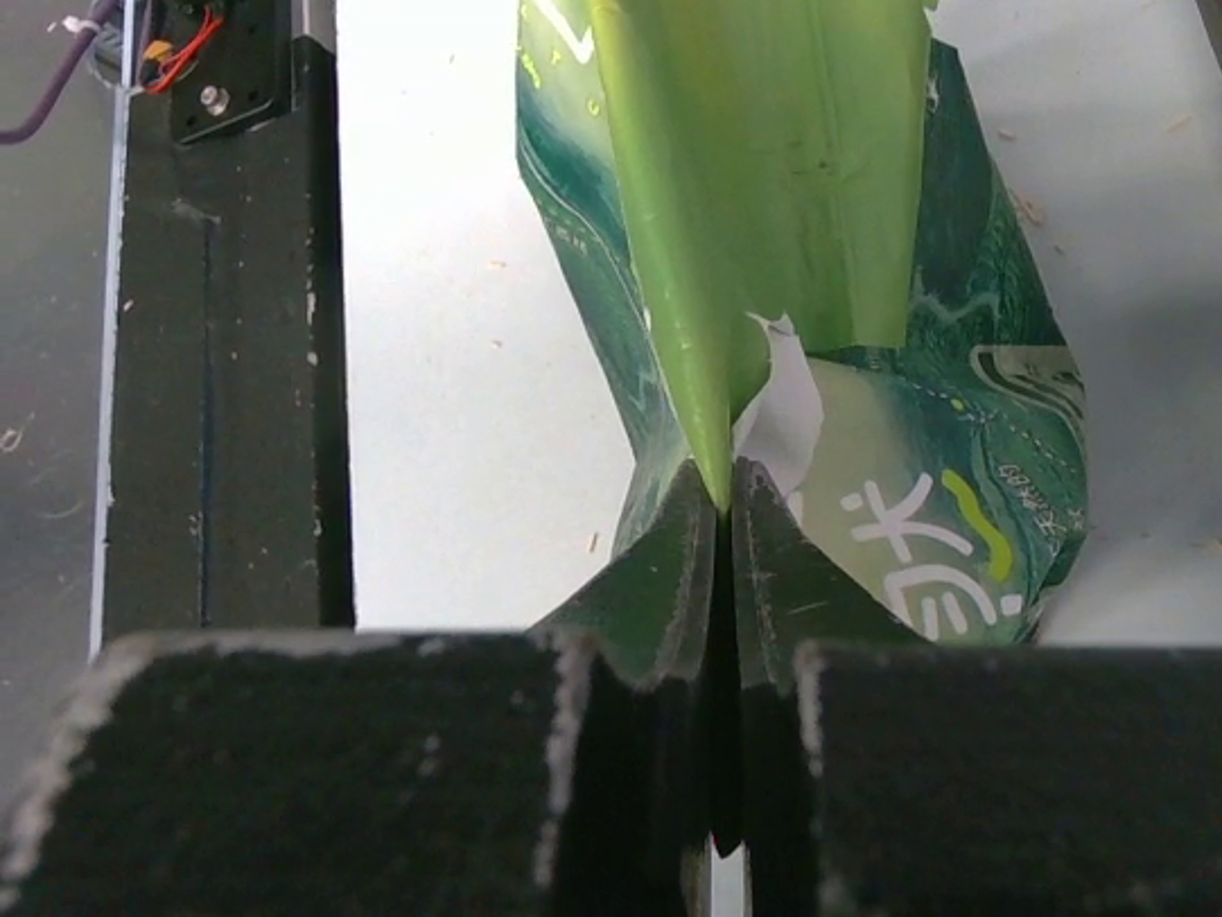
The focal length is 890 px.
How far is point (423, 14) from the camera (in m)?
0.424
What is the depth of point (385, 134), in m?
0.415
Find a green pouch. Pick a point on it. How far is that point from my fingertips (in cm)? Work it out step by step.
Where the fingertips would meet: at (725, 477), depth ≈ 14.9 cm
Green pouch: at (771, 195), depth ≈ 16.4 cm
Forward = object depth - fingertip depth = 16.4 - 14.9 = 1.5 cm
Right of the fingertips ≈ 0.8 cm
Down from the fingertips ≈ -5.1 cm
Straight-line distance = √(forward² + right² + down²) = √(1.5² + 0.8² + (-5.1)²) = 5.4 cm
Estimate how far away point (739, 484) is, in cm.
12.9
